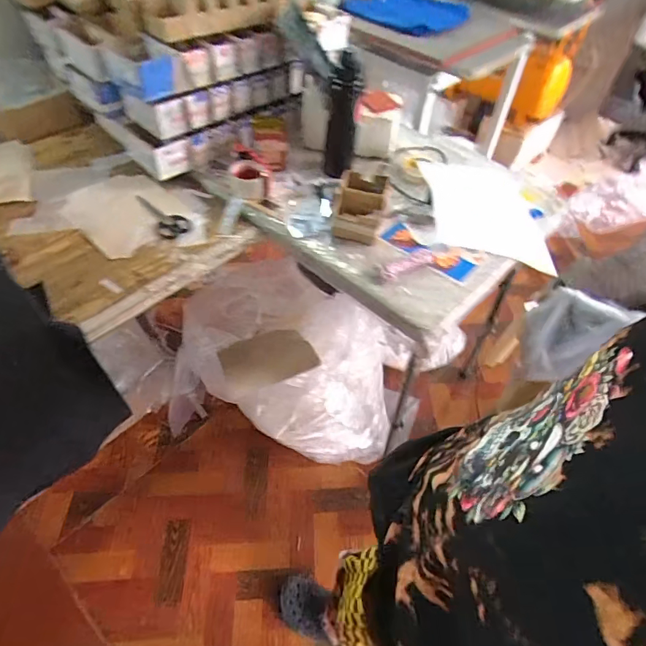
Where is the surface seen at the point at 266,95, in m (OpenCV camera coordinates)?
(-0.142, -0.571, 1.132)

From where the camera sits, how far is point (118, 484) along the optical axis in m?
1.336

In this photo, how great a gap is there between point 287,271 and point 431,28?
3.112ft

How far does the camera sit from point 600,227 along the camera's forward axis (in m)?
2.347

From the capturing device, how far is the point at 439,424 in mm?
1507

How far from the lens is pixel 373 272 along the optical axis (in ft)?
2.948

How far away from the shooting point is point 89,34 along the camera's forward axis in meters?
1.037

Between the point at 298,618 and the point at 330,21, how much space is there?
154.7 cm

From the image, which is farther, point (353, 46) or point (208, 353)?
point (353, 46)

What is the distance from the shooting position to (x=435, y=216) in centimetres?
102.7

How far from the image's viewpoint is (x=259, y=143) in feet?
3.477

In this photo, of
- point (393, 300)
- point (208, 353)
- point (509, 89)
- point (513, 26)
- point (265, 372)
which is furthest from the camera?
point (509, 89)

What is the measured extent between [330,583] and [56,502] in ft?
2.633

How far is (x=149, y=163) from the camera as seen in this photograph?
3.532 feet

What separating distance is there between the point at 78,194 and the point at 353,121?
2.185ft

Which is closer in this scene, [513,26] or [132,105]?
[132,105]

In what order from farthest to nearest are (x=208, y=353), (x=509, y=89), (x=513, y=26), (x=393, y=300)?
(x=509, y=89)
(x=513, y=26)
(x=208, y=353)
(x=393, y=300)

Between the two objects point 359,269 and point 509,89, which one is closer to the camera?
point 359,269

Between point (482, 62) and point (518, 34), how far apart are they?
282 mm

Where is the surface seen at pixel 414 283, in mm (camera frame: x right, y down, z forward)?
(182, -78, 890)

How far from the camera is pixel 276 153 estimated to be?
1.094m

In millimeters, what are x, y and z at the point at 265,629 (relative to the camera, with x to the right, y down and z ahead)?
(-144, 773, 1124)

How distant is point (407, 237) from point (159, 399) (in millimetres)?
792
